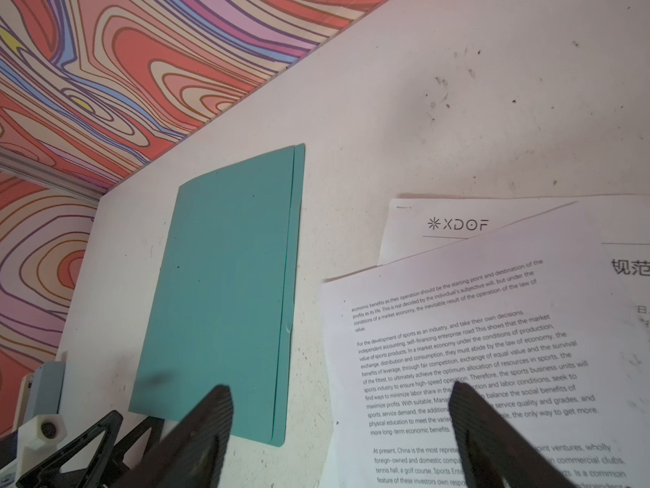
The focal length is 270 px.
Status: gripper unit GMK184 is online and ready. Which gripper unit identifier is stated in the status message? GMK184
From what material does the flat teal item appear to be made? It appears to be made of thin card or stiff paper.
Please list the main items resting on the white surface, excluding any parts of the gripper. A teal folder and printed sheets.
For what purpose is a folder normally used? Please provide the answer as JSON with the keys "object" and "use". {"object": "folder", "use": "holding and organising loose papers"}
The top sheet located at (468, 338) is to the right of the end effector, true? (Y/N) Y.
